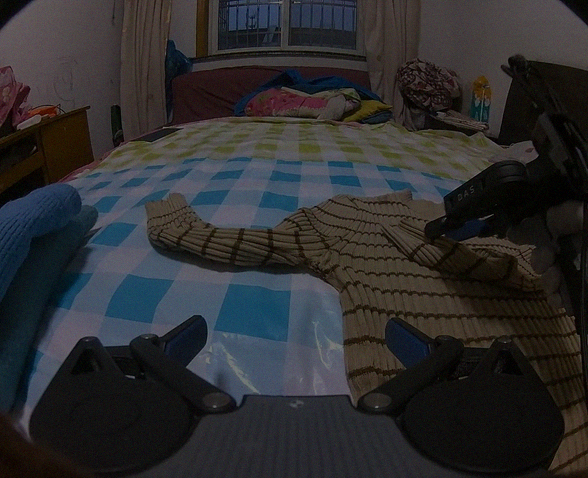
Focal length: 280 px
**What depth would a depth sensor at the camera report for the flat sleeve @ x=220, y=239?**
around 25.0 centimetres

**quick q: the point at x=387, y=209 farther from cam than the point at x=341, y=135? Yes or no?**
no

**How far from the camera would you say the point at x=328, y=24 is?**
around 170.1 centimetres

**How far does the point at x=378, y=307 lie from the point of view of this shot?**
around 21.4 centimetres

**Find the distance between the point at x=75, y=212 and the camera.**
around 24.0 centimetres

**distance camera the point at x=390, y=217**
around 36.0 centimetres

